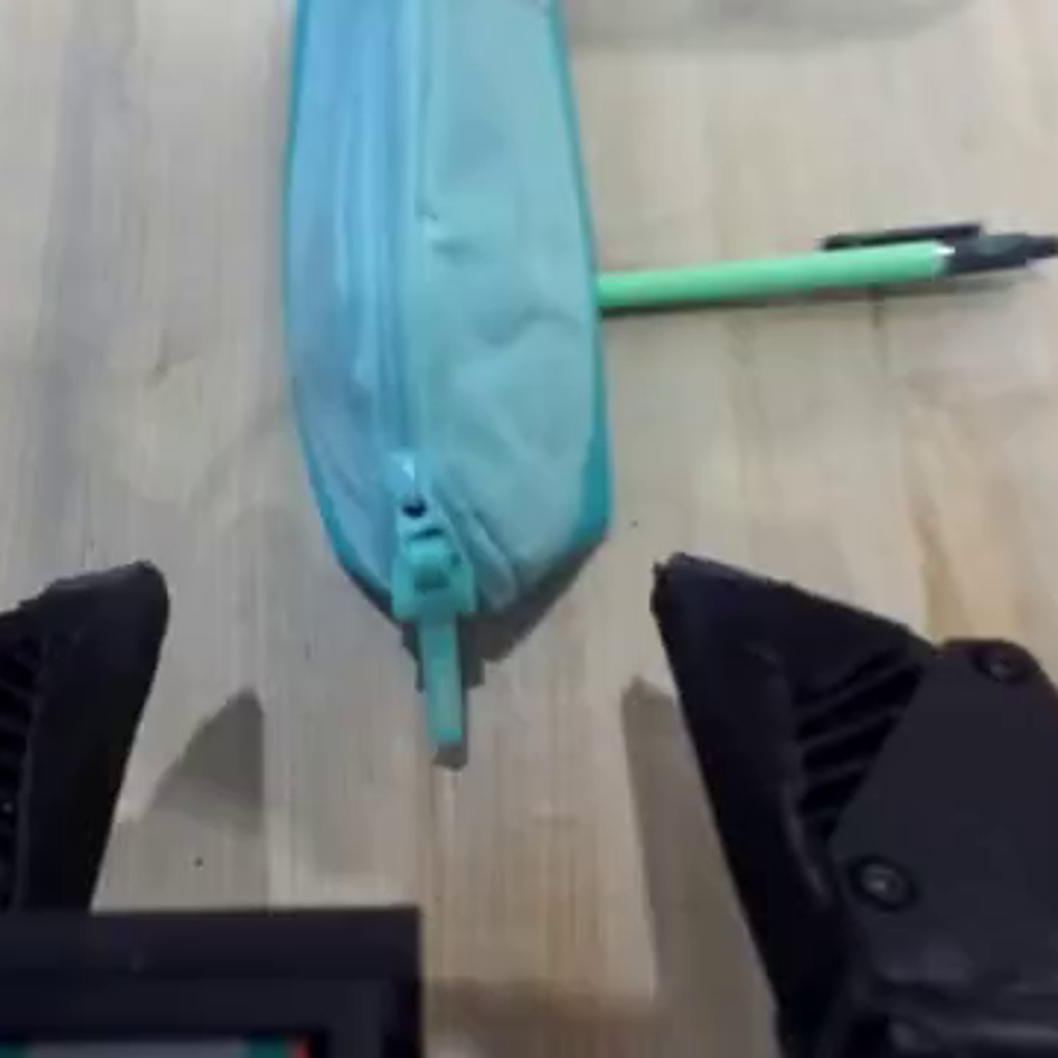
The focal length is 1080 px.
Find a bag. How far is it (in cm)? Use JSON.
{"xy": [439, 233], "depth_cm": 22.9}
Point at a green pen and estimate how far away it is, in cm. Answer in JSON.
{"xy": [915, 254], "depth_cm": 30.1}
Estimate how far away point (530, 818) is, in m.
0.276
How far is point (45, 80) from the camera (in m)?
0.351
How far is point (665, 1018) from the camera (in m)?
0.261
